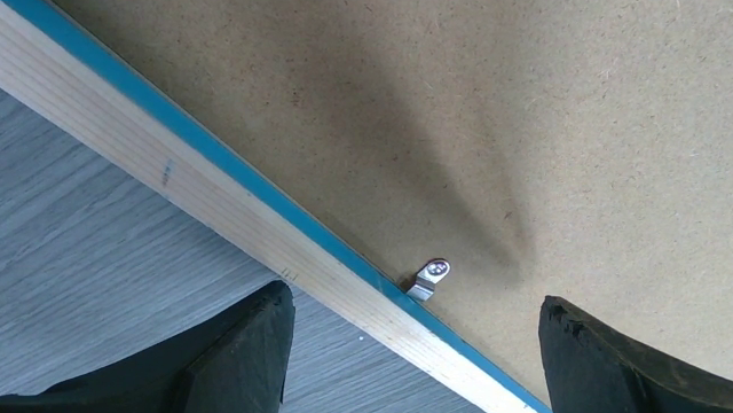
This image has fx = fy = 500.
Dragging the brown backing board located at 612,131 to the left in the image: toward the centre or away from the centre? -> Toward the centre.
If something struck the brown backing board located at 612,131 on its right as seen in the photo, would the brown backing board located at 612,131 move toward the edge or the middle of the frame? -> The middle.
